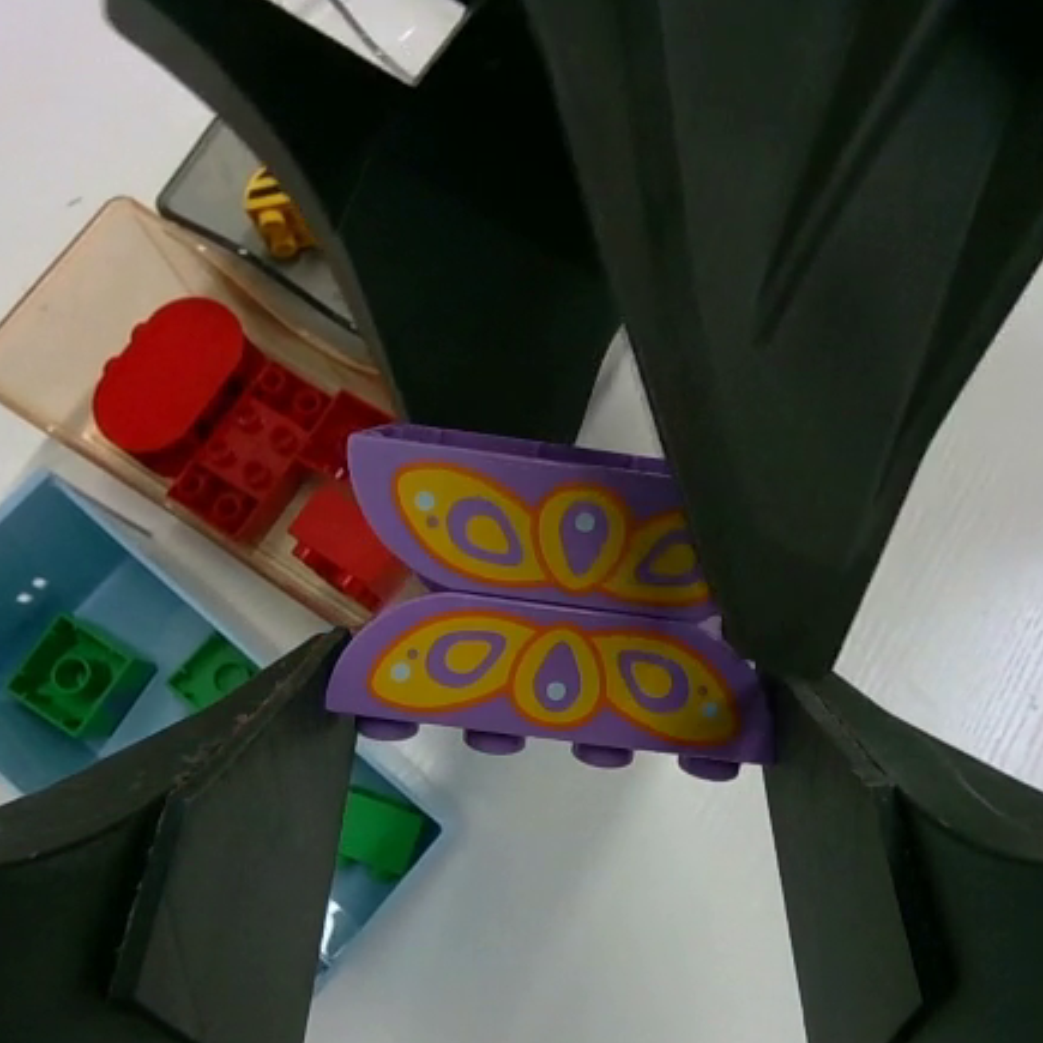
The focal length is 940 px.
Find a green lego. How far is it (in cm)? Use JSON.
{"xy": [82, 677], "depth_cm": 32.8}
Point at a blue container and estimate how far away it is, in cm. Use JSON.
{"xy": [51, 555], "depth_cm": 30.7}
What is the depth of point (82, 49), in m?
0.399
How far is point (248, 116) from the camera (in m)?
0.150
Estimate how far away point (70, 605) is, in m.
0.336
